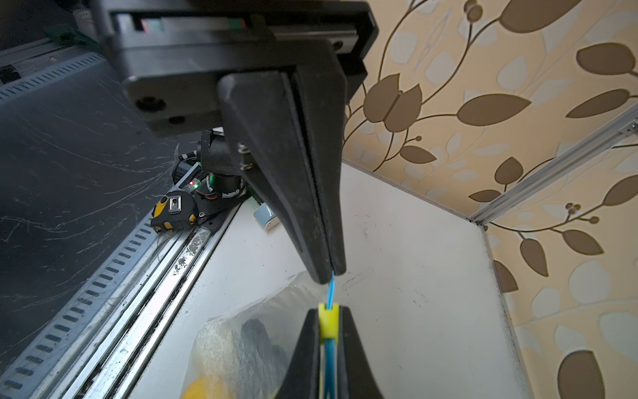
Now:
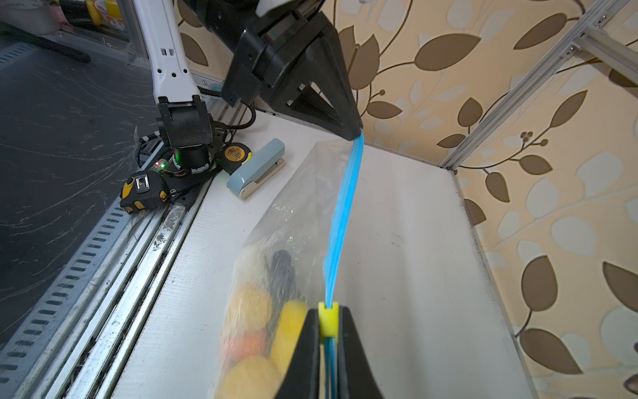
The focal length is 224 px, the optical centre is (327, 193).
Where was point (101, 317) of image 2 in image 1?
[111, 342]
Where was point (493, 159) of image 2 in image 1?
[531, 224]
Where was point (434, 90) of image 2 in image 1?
[473, 144]
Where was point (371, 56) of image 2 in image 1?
[412, 103]
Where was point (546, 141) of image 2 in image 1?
[597, 219]
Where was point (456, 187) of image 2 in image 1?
[486, 245]
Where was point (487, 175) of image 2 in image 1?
[523, 240]
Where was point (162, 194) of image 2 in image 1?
[192, 217]
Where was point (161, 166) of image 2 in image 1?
[195, 186]
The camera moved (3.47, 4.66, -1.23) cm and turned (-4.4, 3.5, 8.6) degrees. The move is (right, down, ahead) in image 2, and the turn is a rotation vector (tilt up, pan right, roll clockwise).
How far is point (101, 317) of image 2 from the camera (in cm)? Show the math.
In image 1: (111, 342)
Lens distortion: small, but non-square pixels can throw off triangulation
Depth ≈ 31.1 cm
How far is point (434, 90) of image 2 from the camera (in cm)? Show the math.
In image 1: (473, 144)
Lens distortion: small, but non-square pixels can throw off triangulation
Depth ≈ 65.9 cm
